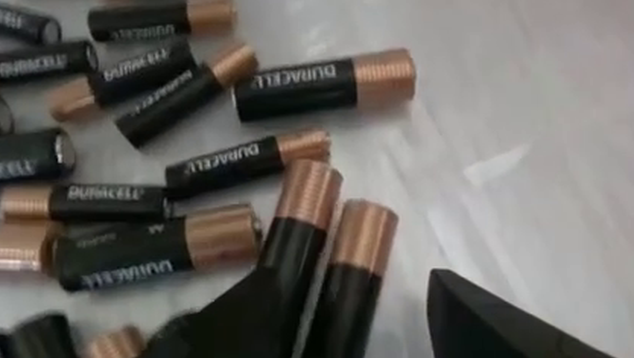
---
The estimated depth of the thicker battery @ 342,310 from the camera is 109 millimetres.
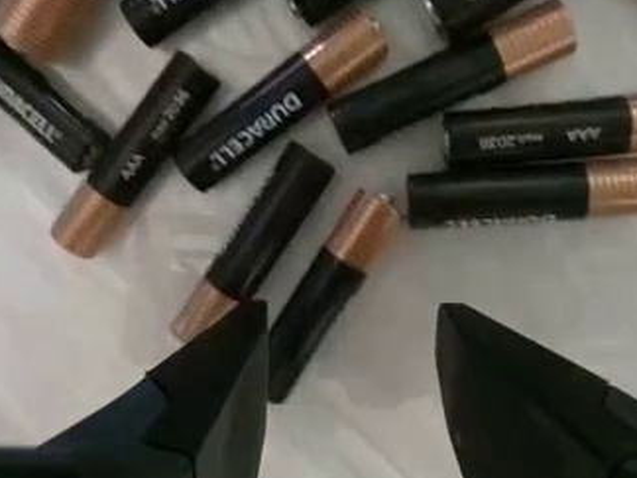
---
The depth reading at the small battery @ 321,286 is 115 millimetres.
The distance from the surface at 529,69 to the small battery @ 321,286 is 52 millimetres.
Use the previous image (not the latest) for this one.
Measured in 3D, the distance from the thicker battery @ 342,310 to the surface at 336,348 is 8 millimetres.
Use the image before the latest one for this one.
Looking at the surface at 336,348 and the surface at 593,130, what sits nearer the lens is the surface at 336,348.
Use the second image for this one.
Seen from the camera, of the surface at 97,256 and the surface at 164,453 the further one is the surface at 97,256.
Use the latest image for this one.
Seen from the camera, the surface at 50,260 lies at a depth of 126 millimetres.
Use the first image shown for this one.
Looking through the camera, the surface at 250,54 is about 142 millimetres away.
